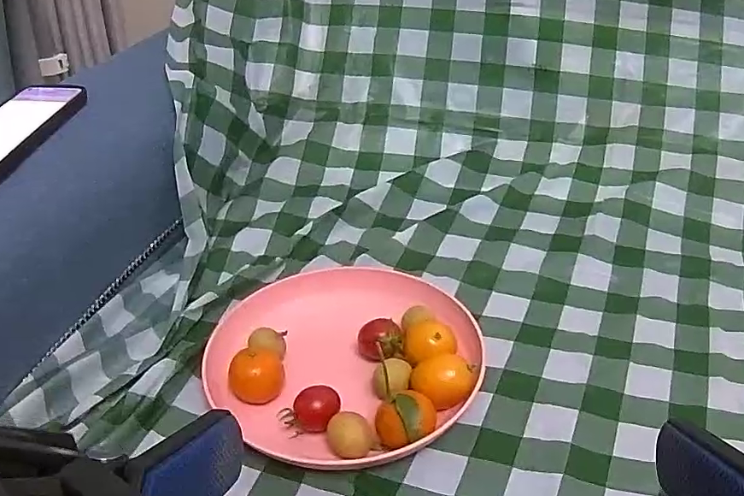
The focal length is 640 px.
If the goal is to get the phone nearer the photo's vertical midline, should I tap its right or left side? left
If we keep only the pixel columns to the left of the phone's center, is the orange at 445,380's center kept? no
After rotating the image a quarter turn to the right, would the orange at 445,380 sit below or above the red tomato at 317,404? below
